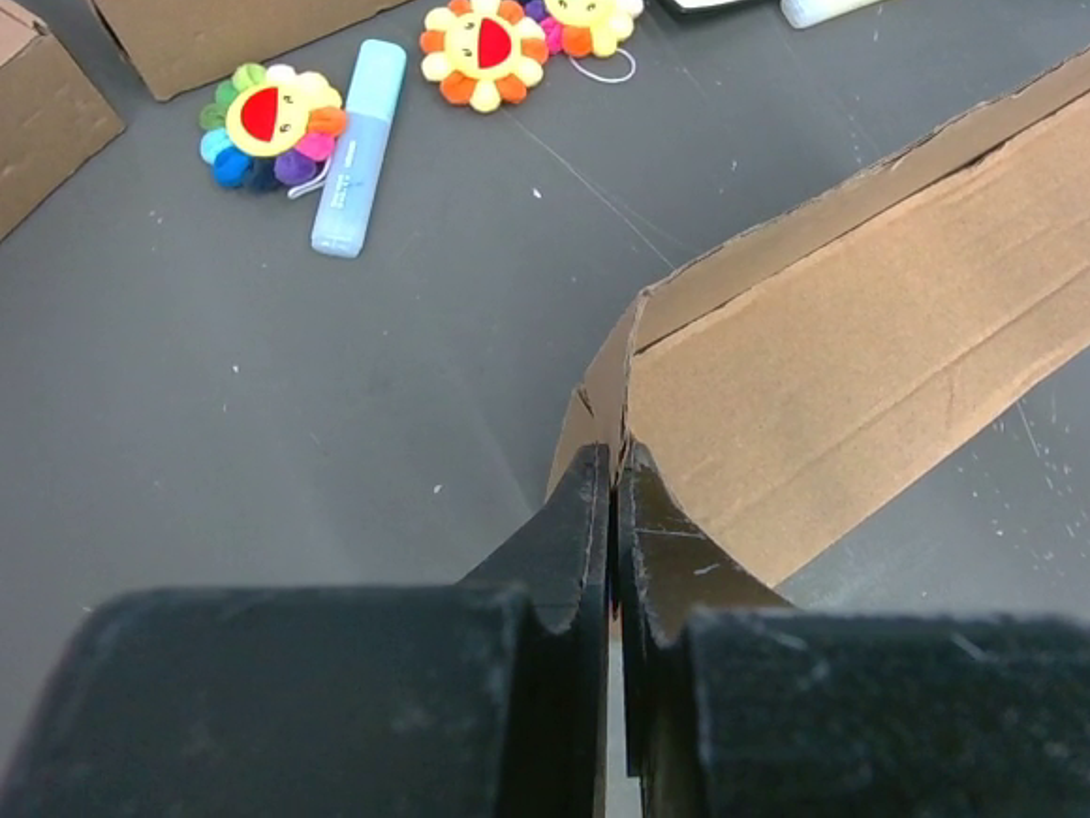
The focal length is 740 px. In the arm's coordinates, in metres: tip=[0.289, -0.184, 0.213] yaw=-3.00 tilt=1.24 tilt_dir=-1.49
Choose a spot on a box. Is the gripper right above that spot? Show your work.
Box: at (829, 352)
Going straight down, the gripper lands at: (615, 462)
Error right in the image ≈ 0.056 m
Error up in the image ≈ 0.033 m
Image right, in the arm's axes = (cos(yaw), sin(yaw)) = (cos(-3.00), sin(-3.00)) = (-0.990, -0.141)
Image up, in the arm's axes = (-sin(yaw), cos(yaw)) = (0.141, -0.990)
Move = error right × image right + error up × image up = 0.056 × (-0.990, -0.141) + 0.033 × (0.141, -0.990) = (-0.051, -0.041) m
New position = tip + move = (0.289, -0.184) + (-0.051, -0.041) = (0.238, -0.225) m
Distance to move = √((-0.051)² + (-0.041)²) = 0.065 m
Lined up (within 0.02 m)? 0.065 ≥ 0.02, so no
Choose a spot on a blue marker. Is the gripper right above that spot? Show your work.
Blue marker: at (344, 211)
Going straight down, the gripper lands at: (615, 462)
Error right in the image ≈ -0.102 m
Error up in the image ≈ 0.158 m
Image right, in the arm's axes = (cos(yaw), sin(yaw)) = (cos(-3.00), sin(-3.00)) = (-0.990, -0.141)
Image up, in the arm's axes = (-sin(yaw), cos(yaw)) = (0.141, -0.990)
Move = error right × image right + error up × image up = -0.102 × (-0.990, -0.141) + 0.158 × (0.141, -0.990) = (0.123, -0.142) m
New position = tip + move = (0.289, -0.184) + (0.123, -0.142) = (0.412, -0.326) m
Distance to move = √(0.123² + (-0.142)²) = 0.188 m
Lined up (within 0.02 m)? 0.188 ≥ 0.02, so no
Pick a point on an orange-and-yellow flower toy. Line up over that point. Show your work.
Orange-and-yellow flower toy: at (482, 46)
Going straight down, the gripper lands at: (615, 462)
Error right in the image ≈ -0.044 m
Error up in the image ≈ 0.258 m
Image right, in the arm's axes = (cos(yaw), sin(yaw)) = (cos(-3.00), sin(-3.00)) = (-0.990, -0.141)
Image up, in the arm's axes = (-sin(yaw), cos(yaw)) = (0.141, -0.990)
Move = error right × image right + error up × image up = -0.044 × (-0.990, -0.141) + 0.258 × (0.141, -0.990) = (0.080, -0.249) m
New position = tip + move = (0.289, -0.184) + (0.080, -0.249) = (0.369, -0.433) m
Distance to move = √(0.080² + (-0.249)²) = 0.262 m
Lined up before the move (within 0.02 m)? 0.262 ≥ 0.02, so no
